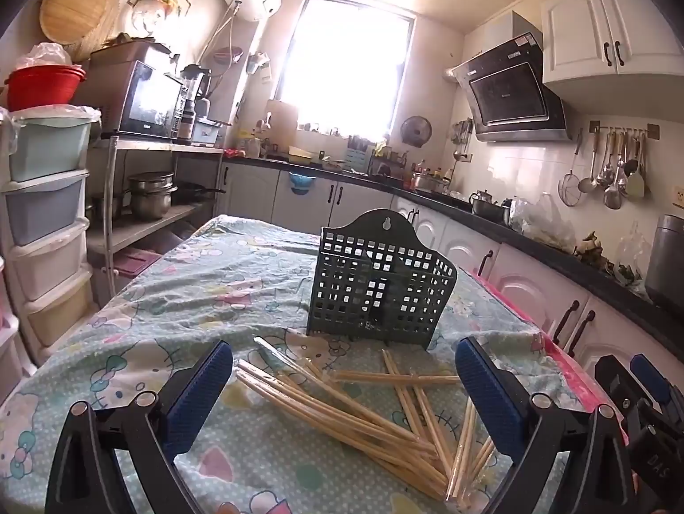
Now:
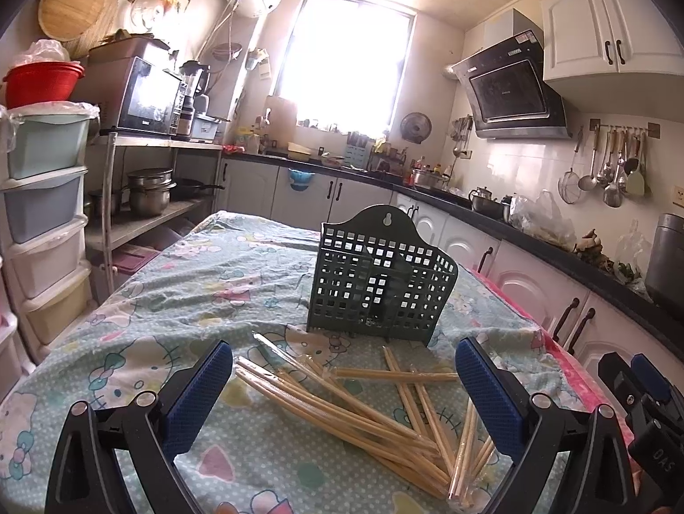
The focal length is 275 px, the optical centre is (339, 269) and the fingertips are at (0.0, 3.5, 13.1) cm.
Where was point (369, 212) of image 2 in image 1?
[369, 216]
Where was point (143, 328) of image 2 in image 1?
[144, 330]
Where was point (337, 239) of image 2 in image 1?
[336, 243]
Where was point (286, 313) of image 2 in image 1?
[286, 317]
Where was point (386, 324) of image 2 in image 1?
[386, 327]
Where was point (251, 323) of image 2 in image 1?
[251, 327]
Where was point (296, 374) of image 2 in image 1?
[295, 377]
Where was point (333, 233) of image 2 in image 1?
[333, 237]
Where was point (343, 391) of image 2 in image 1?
[342, 394]
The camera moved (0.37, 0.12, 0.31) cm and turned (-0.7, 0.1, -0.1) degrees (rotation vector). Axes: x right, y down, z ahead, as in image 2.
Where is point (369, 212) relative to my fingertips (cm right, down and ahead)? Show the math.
In image 1: (369, 216)
Lens distortion: small
With the camera's turn undone = (369, 216) rotated by (0.7, -0.1, 0.1) degrees = (369, 213)
Shift in y = 213 - 212 = 1 px, too small to triangulate
Estimated depth ~ 36.2 cm
Right of the camera ~ 4.1 cm
Down from the camera ~ -7.7 cm
From the fingertips = (right, down, depth) - fingertips = (4.1, -7.7, 36.2) - (0.0, 3.5, 13.1) = (4.1, -11.2, 23.1) cm
Between the fingers? no
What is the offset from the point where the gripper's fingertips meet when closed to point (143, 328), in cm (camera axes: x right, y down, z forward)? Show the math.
In image 1: (144, 330)
Lens distortion: too large to triangulate
Estimated depth ~ 23.5 cm
Right of the camera ~ -21.1 cm
Down from the camera ~ 6.3 cm
From the fingertips = (right, down, depth) - fingertips = (-21.1, 6.3, 23.5) - (0.0, 3.5, 13.1) = (-21.1, 2.8, 10.4) cm
Between the fingers? no
